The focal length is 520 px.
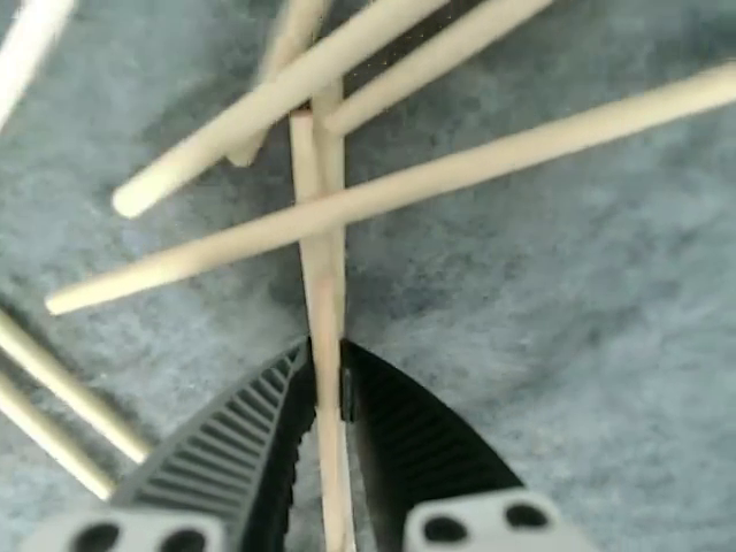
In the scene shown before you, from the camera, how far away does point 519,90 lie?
0.316 feet

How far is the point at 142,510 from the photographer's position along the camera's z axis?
0.253 ft

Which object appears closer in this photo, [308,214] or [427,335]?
[308,214]

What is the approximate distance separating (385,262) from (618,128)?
52mm

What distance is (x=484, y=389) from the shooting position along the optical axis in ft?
0.446

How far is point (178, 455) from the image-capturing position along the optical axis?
89mm

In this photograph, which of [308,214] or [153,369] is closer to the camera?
[308,214]

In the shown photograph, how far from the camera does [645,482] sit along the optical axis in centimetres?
15.6

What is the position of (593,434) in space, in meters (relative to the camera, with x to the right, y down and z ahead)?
(0.063, 0.044, 0.145)

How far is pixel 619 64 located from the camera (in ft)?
0.307

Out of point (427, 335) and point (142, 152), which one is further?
point (427, 335)

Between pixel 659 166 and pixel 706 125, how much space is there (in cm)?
1.0

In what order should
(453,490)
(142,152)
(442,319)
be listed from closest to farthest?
(453,490)
(142,152)
(442,319)

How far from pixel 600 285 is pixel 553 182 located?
29 mm

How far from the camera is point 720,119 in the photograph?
98mm

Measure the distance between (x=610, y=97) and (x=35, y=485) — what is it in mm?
189

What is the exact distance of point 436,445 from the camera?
0.091 metres

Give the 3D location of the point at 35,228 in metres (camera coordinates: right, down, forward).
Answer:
(-0.072, -0.011, 0.113)

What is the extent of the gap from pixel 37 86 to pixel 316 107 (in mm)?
53

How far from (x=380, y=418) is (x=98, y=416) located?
0.285 ft

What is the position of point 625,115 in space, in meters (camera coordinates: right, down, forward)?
(0.045, -0.028, 0.092)

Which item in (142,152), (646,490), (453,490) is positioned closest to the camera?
(453,490)

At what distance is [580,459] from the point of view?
15.0 centimetres
